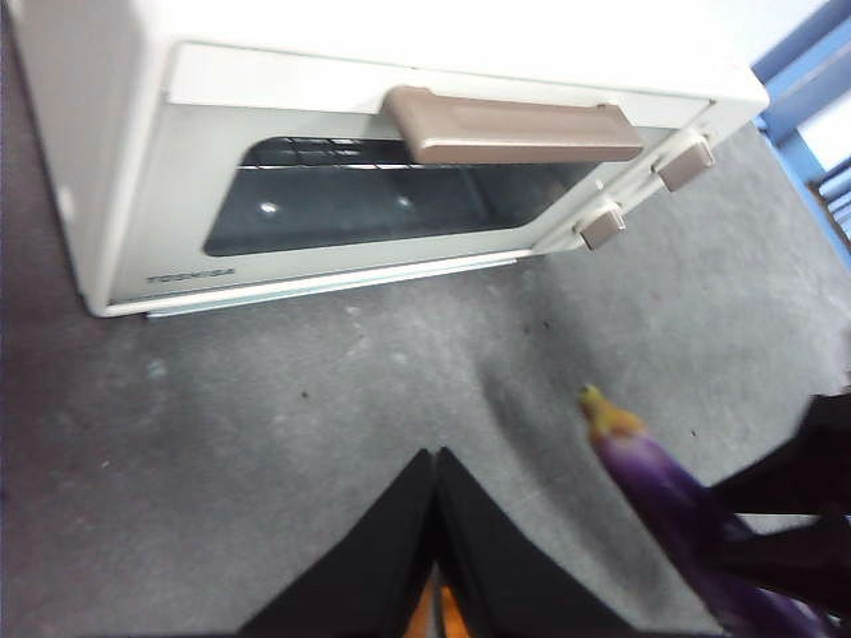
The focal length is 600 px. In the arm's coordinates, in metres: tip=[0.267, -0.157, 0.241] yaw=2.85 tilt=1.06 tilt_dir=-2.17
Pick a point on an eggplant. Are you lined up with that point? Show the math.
Eggplant: at (681, 512)
Going straight down, the gripper lands at: (219, 627)
Offset right in the picture ≈ 0.180 m
Offset up in the picture ≈ 0.044 m
Picture right, in the arm's axes = (cos(yaw), sin(yaw)) = (cos(2.85), sin(2.85)) = (-0.958, 0.287)
Picture up, in the arm's axes = (-sin(yaw), cos(yaw)) = (-0.287, -0.958)
Move = offset right · picture right + offset up · picture up = 0.180 · (-0.958, 0.287) + 0.044 · (-0.287, -0.958) = (-0.185, 0.010) m
Goal = tip + move = (0.267, -0.157) + (-0.185, 0.010) = (0.082, -0.147) m
Length of the move = √((-0.185)² + 0.010²) = 0.185 m
Lined up (within 0.02 m)? 0.185 ≥ 0.02, so no
